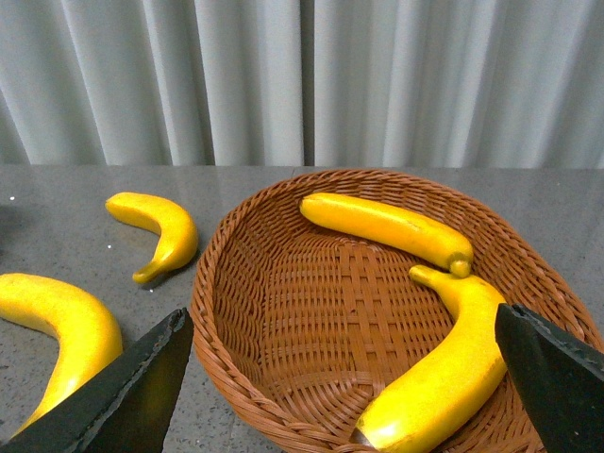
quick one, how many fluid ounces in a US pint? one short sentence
There are 16 US fluid ounces in a US pint.
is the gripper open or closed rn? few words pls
Open, jaws wide apart
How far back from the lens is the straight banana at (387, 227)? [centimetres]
About 36.9 centimetres.
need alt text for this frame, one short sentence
Yellow bananas in and around a brown wicker basket on a gray surface, seen between two dark gripper fingers.
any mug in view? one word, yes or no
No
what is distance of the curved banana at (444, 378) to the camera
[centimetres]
About 20.6 centimetres.
